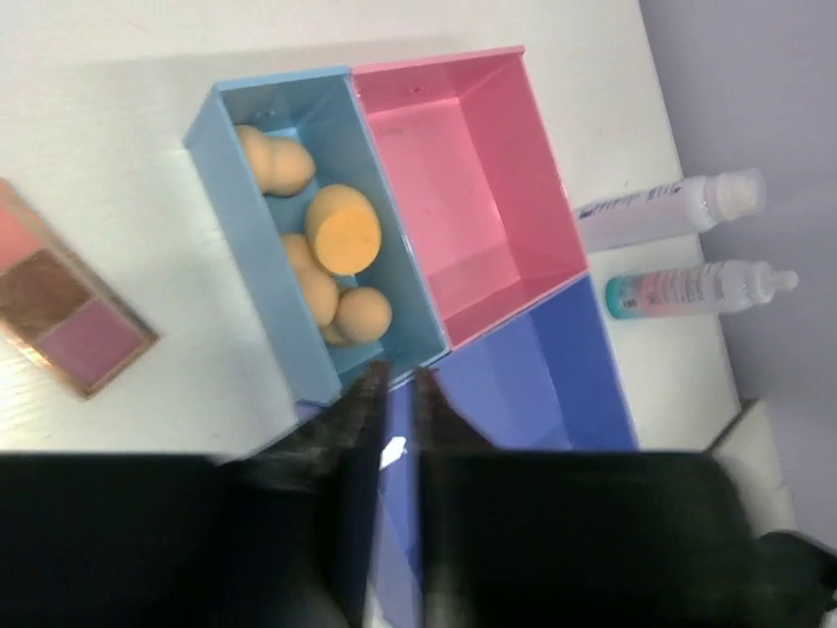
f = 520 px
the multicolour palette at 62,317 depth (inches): 9.7
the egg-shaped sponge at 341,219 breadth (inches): 1.5
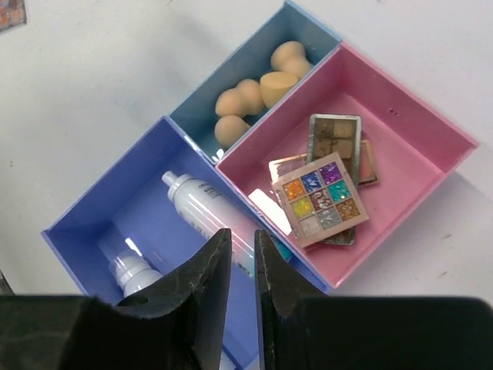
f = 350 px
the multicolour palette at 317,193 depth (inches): 13.1
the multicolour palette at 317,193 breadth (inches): 2.7
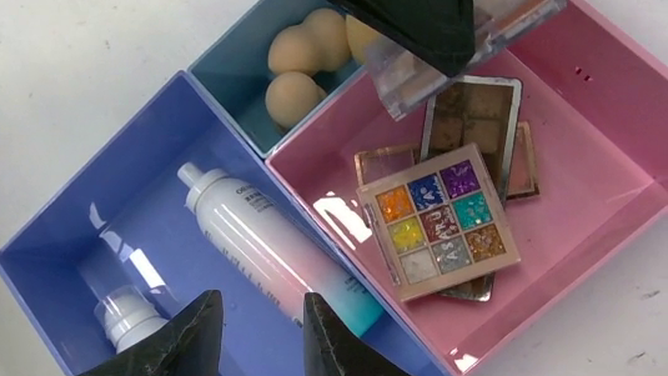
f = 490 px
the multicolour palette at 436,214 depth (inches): 10.8
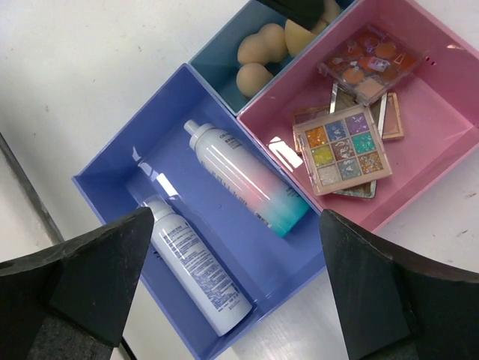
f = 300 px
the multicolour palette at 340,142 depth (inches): 10.6
